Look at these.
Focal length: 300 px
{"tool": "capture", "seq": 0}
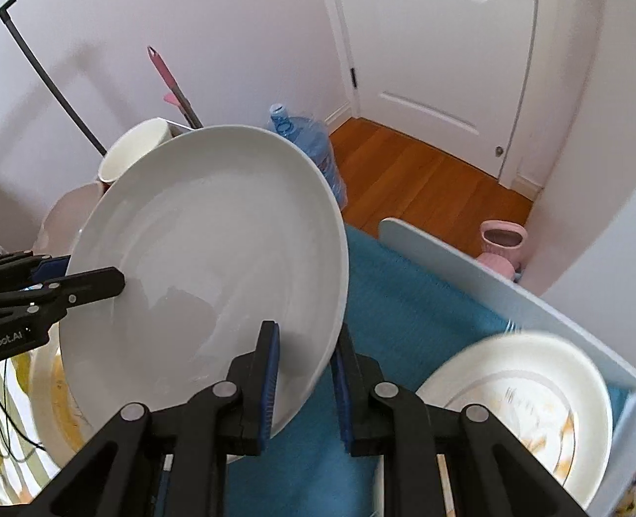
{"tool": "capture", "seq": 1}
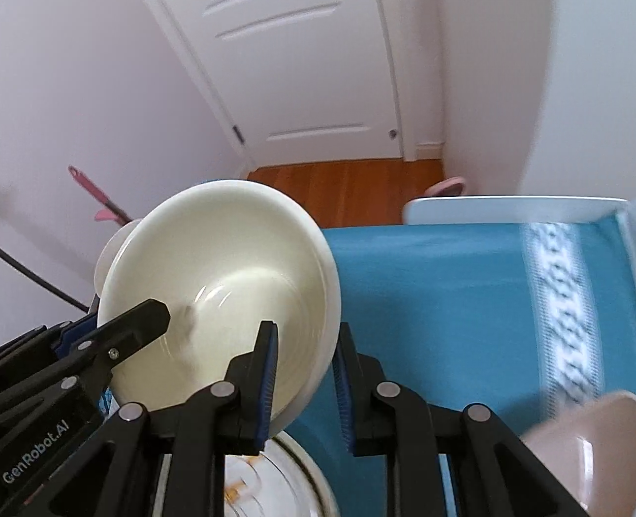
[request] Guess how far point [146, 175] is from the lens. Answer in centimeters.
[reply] 92.0 cm.
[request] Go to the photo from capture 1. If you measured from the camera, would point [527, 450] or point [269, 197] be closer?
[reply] Point [527, 450].
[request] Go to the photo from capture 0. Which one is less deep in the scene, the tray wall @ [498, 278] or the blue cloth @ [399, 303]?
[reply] The tray wall.
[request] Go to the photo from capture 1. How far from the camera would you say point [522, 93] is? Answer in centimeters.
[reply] 29.3 cm.
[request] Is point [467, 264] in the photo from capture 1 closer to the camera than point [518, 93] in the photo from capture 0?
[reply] Yes.
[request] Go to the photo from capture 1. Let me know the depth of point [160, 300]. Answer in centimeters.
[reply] 14.0 cm.
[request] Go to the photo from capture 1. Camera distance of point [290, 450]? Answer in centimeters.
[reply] 18.8 cm.
